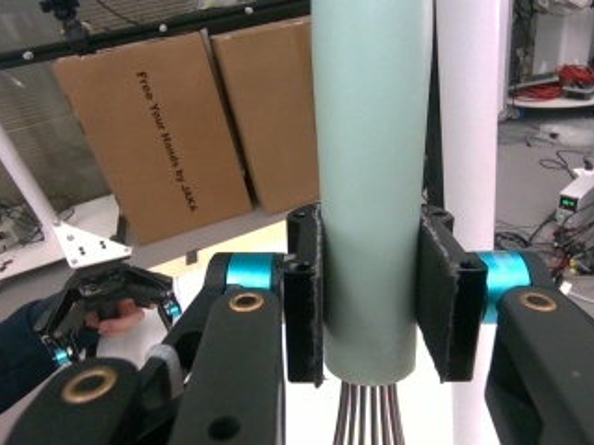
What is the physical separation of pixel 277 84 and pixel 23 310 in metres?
1.555

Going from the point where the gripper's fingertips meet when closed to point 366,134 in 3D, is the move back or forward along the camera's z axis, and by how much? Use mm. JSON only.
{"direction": "back", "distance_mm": 37}

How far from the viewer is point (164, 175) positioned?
199.5 centimetres

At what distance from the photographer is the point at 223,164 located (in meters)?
2.059

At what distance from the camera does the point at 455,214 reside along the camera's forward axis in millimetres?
163

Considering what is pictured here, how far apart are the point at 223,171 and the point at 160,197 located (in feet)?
1.091

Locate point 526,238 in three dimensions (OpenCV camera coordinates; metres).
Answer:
(0.947, 0.065, 1.600)

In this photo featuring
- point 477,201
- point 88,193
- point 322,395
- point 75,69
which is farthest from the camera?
point 88,193

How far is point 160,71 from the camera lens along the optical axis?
1.790 meters

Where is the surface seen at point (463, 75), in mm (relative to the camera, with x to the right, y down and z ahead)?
(59, -52, 139)

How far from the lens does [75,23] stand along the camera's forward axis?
1056mm

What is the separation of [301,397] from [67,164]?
2606mm

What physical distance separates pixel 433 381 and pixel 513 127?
2.527 metres

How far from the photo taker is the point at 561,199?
1.530 m

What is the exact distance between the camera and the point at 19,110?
2.371m

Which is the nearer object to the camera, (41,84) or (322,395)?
(322,395)

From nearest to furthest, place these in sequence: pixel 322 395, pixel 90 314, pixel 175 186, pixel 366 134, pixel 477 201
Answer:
pixel 366 134 < pixel 477 201 < pixel 322 395 < pixel 90 314 < pixel 175 186

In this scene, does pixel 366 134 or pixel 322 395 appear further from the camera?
pixel 322 395

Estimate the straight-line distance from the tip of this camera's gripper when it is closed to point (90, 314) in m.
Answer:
0.516

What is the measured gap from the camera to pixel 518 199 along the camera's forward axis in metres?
1.840

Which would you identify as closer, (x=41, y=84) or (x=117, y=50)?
(x=117, y=50)

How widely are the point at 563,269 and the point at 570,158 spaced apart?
36.05 inches

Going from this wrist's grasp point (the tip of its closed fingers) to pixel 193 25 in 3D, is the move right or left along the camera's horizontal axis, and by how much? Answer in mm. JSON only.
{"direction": "left", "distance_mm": 320}

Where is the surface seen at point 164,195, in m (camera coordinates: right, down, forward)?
(-0.652, -0.134, 2.042)

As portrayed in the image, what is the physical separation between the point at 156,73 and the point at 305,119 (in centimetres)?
69.6

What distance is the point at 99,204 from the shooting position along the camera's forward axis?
8.417ft

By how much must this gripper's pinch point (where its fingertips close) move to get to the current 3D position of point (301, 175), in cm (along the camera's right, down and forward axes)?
(1.1, -25.5, 201.2)
